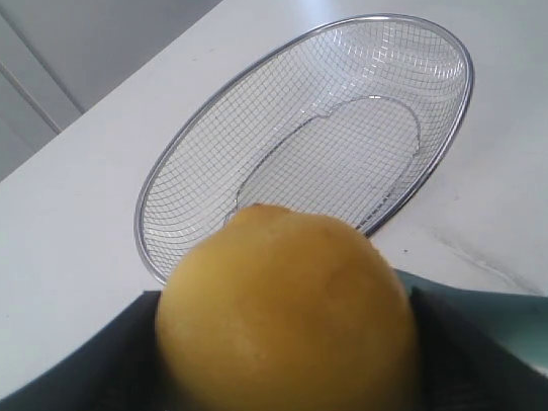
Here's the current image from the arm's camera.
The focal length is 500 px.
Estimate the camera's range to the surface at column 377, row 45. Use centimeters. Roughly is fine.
45 cm
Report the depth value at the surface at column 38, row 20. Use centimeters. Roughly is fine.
90 cm
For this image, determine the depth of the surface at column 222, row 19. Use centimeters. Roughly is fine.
66 cm
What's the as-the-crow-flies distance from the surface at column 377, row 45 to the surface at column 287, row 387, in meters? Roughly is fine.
0.41 m
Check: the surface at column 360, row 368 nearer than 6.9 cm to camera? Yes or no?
No
